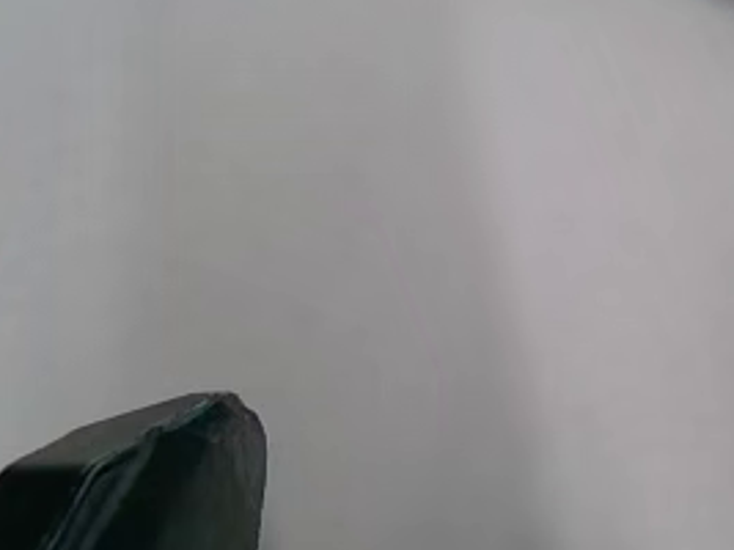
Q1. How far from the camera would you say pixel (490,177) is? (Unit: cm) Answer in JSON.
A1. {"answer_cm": 14.9}

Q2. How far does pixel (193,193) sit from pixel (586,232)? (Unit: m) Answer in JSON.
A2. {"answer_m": 0.052}

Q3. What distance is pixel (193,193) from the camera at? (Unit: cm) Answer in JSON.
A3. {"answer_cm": 14.8}

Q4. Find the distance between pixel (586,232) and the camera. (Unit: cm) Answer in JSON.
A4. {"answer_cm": 14.5}

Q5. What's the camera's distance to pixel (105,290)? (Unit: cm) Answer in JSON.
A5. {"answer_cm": 14.2}

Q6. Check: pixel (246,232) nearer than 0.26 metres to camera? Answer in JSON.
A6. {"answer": true}

